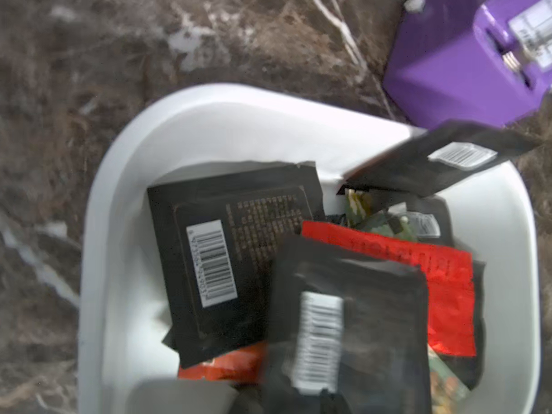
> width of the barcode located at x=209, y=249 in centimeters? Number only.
1.6
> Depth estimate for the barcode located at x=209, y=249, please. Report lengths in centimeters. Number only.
13.9
